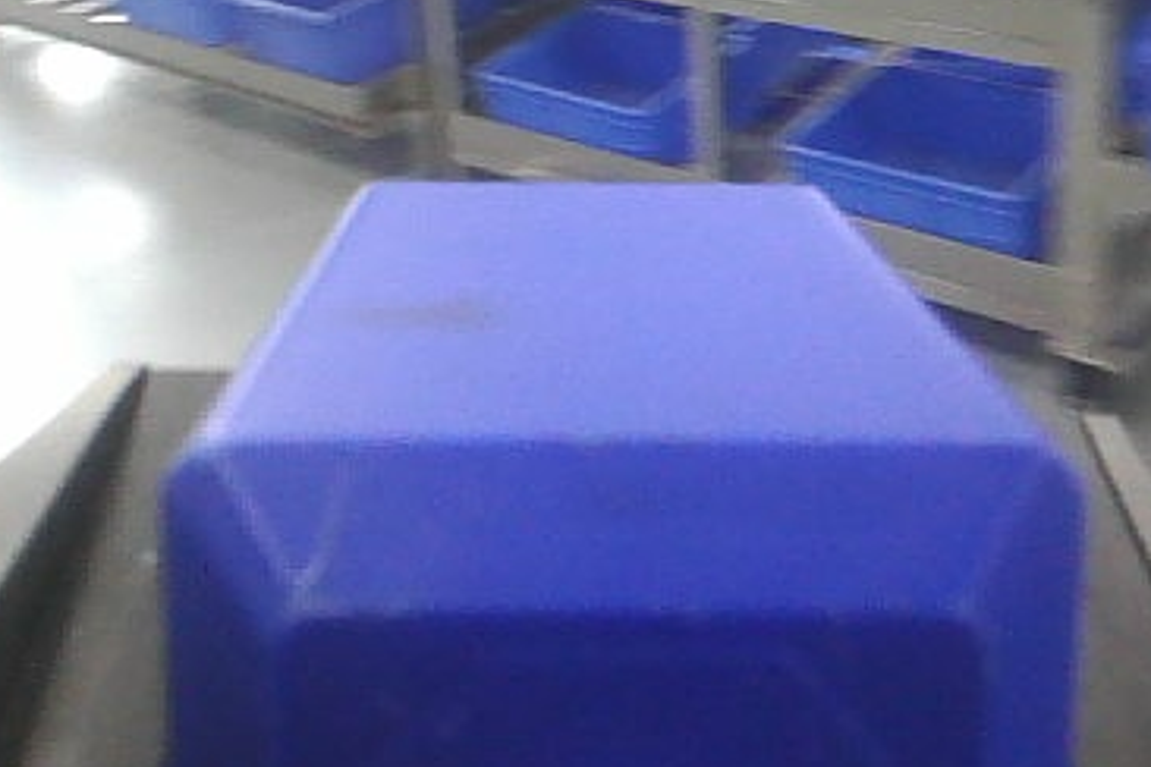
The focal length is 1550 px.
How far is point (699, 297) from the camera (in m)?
0.096
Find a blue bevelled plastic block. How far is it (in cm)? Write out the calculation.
Position in the image: (611, 548)
Opposite edges: (168, 584), (1080, 584)
Span in pixels = 1080 - 168 = 912 px
Physical span: about 4.4 cm
Depth = focal length * physical span / span in pixels = 1550 * 4.4 / 912 = 7.5 cm
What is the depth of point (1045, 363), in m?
2.193
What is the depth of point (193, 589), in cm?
7.5
